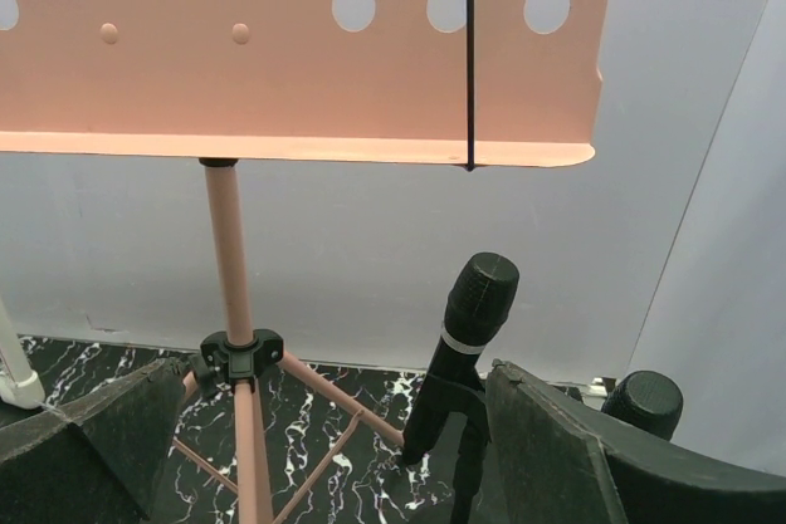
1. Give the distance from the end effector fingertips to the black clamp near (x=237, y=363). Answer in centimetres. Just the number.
25.9
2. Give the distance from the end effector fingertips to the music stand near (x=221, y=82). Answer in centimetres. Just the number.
17.9
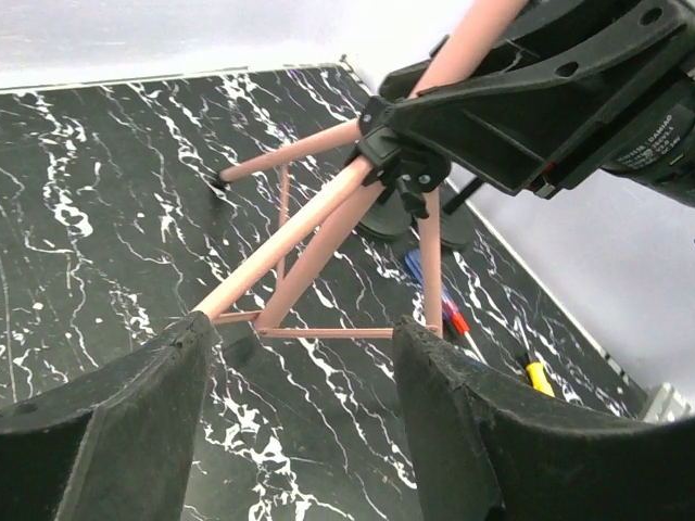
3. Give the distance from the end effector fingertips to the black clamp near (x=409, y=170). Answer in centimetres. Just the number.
13.1
